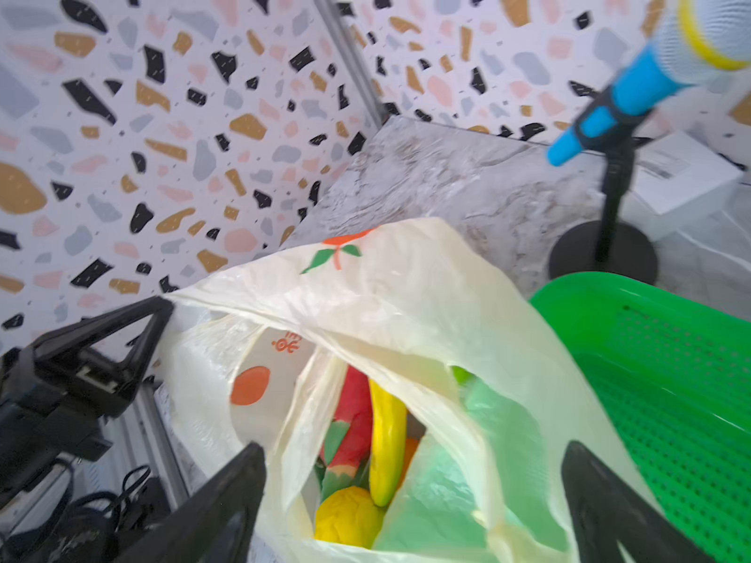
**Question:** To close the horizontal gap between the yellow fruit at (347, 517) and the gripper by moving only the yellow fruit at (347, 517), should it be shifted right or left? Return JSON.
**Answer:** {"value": "right"}

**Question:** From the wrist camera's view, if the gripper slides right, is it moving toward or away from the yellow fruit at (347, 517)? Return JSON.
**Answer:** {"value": "away from"}

